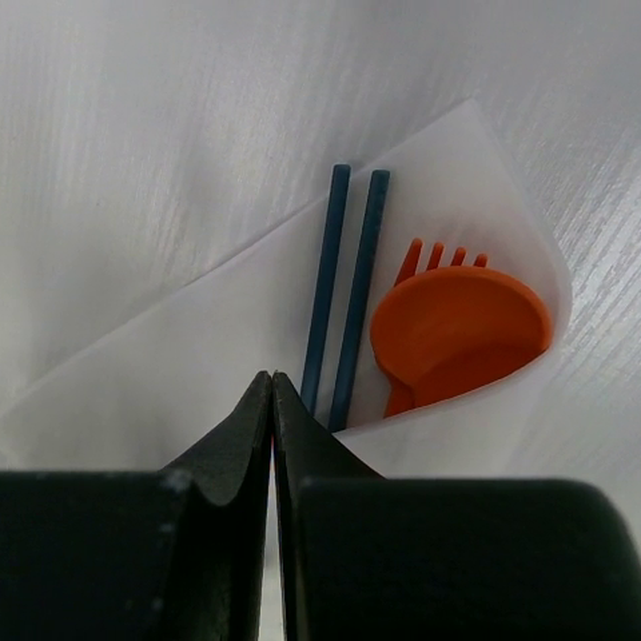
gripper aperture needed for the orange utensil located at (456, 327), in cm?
It's about 3.8 centimeters across.
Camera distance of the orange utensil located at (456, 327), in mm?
I'd estimate 124 millimeters.
